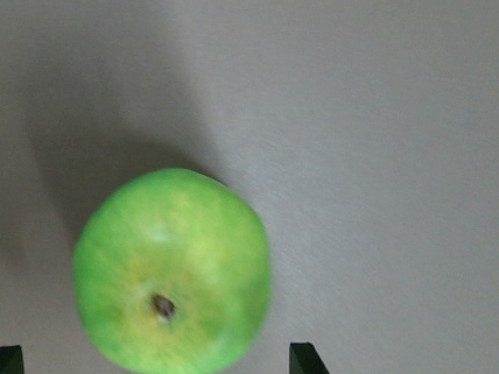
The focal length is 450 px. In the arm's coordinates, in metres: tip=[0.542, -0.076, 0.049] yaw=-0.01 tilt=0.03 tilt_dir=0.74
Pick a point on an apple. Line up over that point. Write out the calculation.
Apple: pixel (173, 255)
Where the gripper would land: (157, 352)
Gap right in the image ≈ 0.007 m
Gap up in the image ≈ 0.040 m
Image right, in the arm's axes = (cos(yaw), sin(yaw)) = (cos(-0.01), sin(-0.01)) = (1.000, -0.010)
Image up, in the arm's axes = (-sin(yaw), cos(yaw)) = (0.010, 1.000)
Move = gap right · image right + gap up · image up = 0.007 · (1.000, -0.010) + 0.040 · (0.010, 1.000) = (0.007, 0.040) m
New position = tip + move = (0.542, -0.076) + (0.007, 0.040) = (0.549, -0.036) m
Distance to move = √(0.007² + 0.040²) = 0.041 m
Lined up to begin with (within 0.02 m)? 0.041 ≥ 0.02, so no
